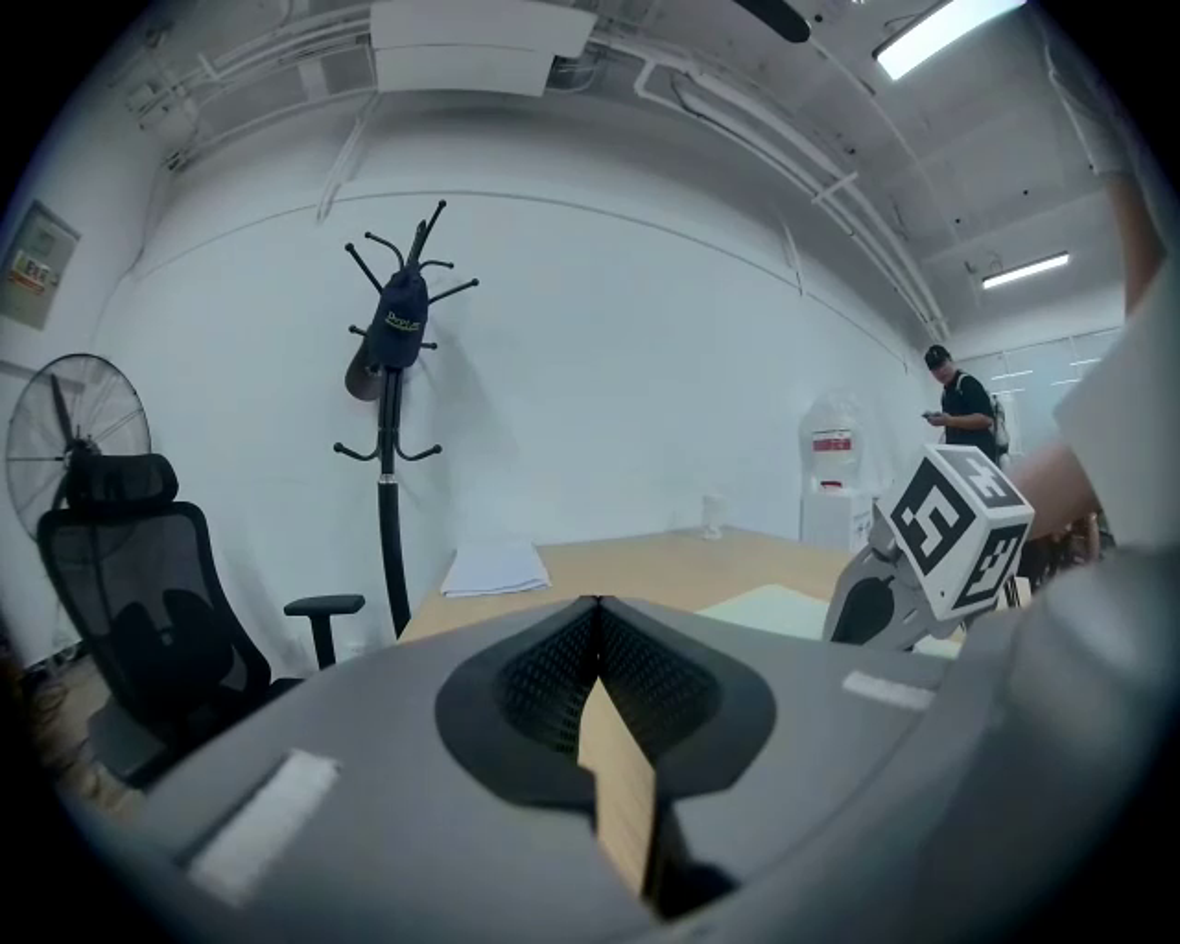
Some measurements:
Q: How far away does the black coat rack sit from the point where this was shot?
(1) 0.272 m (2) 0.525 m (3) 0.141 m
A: (2)
